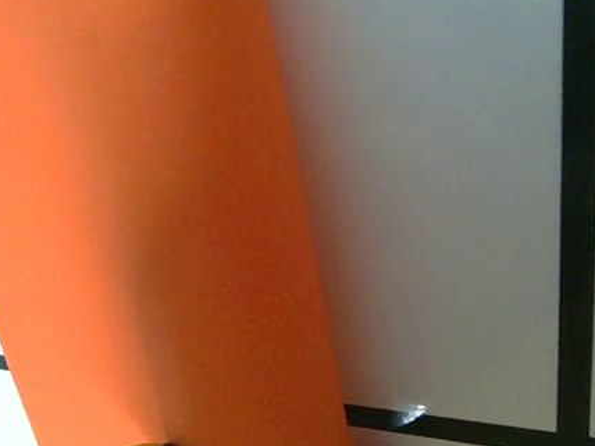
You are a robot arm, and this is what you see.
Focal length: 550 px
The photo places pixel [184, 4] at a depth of 0.067 m.
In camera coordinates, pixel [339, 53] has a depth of 0.066 m.
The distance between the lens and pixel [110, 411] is 0.098 m.
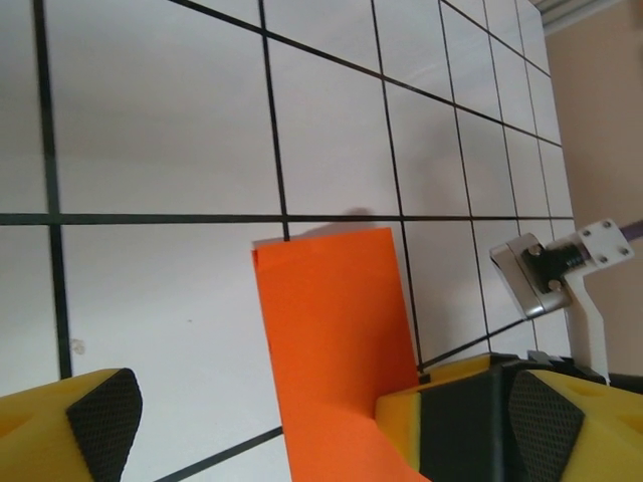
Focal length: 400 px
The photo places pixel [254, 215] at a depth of 0.191 m.
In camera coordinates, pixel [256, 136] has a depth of 0.198 m.
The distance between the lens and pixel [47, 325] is 0.130 m.
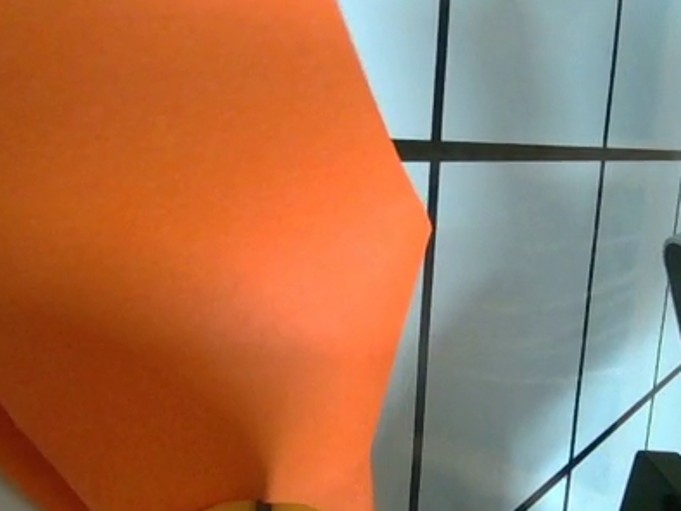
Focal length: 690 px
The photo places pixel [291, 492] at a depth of 0.093 m.
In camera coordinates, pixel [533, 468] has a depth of 0.204 m.
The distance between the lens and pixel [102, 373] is 0.070 m.
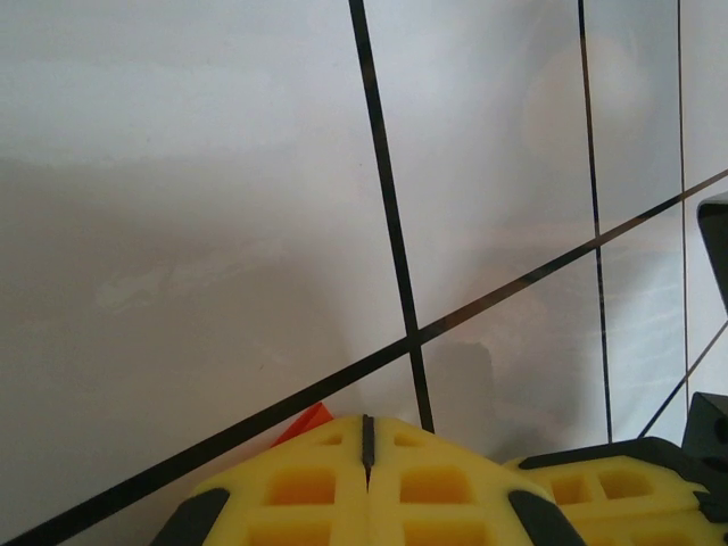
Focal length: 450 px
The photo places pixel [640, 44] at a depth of 0.181 m.
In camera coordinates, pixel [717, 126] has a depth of 0.257 m.
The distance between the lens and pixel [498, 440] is 0.132 m.
